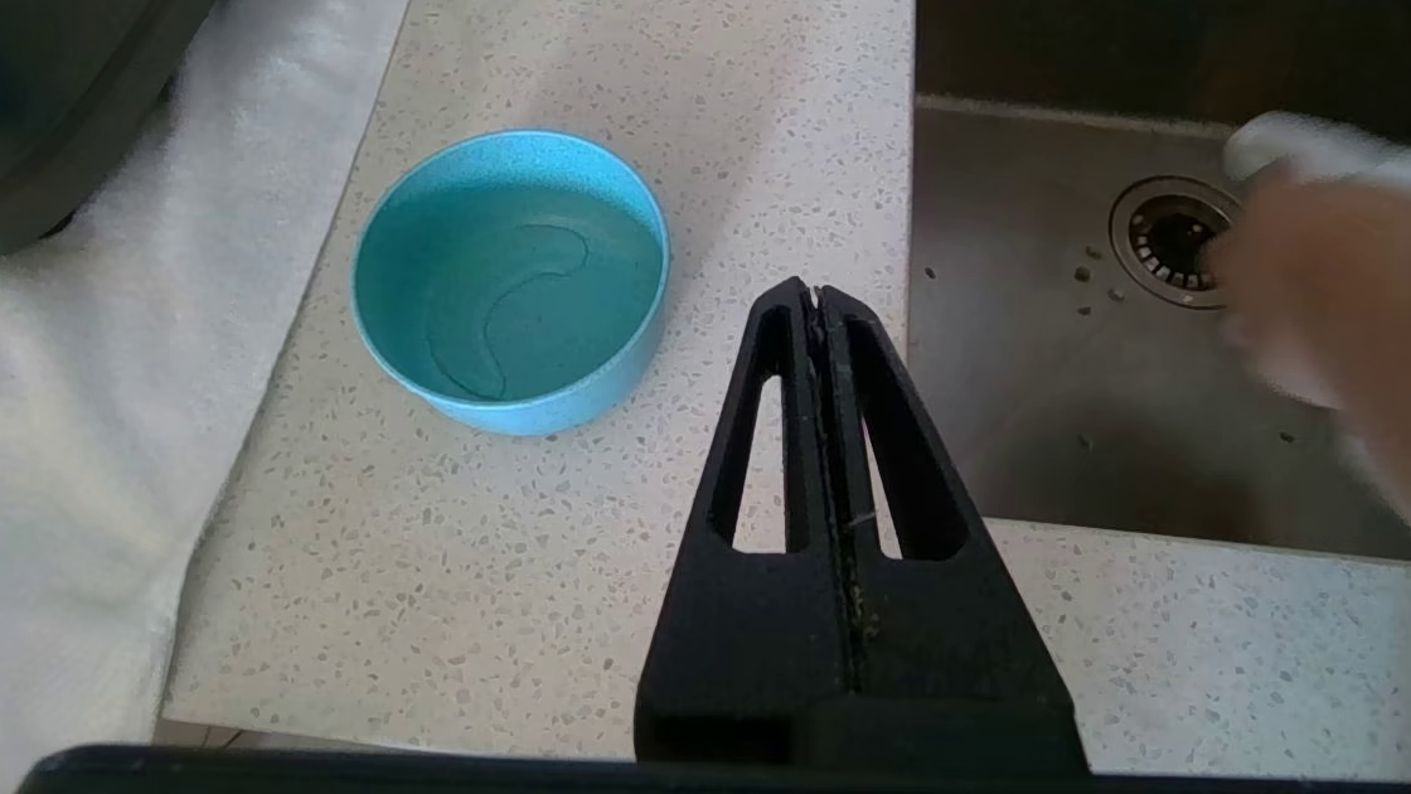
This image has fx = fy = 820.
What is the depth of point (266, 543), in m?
0.301
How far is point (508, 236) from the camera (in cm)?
33.5
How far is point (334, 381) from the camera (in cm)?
32.9
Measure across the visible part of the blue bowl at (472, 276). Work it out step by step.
Physical span ~ 11.5 cm
Opposite edges: (353, 264), (662, 296)
Span in the image = sqrt((662 - 353)**2 + (296 - 264)**2) = 311 px
